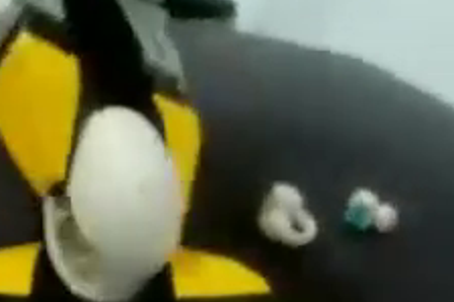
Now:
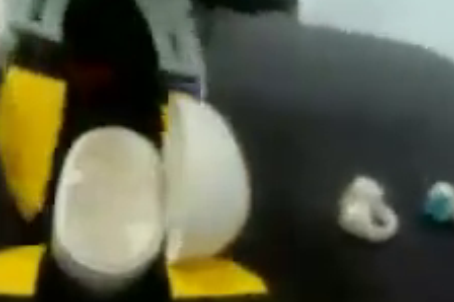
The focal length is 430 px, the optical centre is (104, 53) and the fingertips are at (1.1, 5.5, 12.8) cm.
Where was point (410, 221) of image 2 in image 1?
[330, 228]
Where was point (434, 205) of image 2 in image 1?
[354, 213]
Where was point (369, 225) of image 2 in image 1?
[287, 231]
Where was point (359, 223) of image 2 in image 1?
[277, 229]
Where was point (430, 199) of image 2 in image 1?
[350, 207]
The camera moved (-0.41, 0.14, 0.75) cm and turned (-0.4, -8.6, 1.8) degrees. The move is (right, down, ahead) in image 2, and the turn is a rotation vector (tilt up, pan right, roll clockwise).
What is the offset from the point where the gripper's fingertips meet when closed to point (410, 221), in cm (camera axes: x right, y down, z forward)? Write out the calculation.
Same point in image 1: (330, 228)
Lens distortion: too large to triangulate
Estimated depth ≈ 15.0 cm
Right of the camera ≈ 14.2 cm
Down from the camera ≈ 7.8 cm
Offset = (right, down, depth) - fingertips = (14.2, 7.8, 15.0) - (1.1, 5.5, 12.8) = (13.1, 2.3, 2.2) cm
Would closing now pinch that exact spot? no
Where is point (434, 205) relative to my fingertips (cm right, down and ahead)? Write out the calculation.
Same point in image 1: (354, 213)
Lens distortion: too large to triangulate
Estimated depth ≈ 14.9 cm
Right of the camera ≈ 15.7 cm
Down from the camera ≈ 7.2 cm
Offset = (right, down, depth) - fingertips = (15.7, 7.2, 14.9) - (1.1, 5.5, 12.8) = (14.6, 1.7, 2.1) cm
Would closing now pinch that exact spot? no
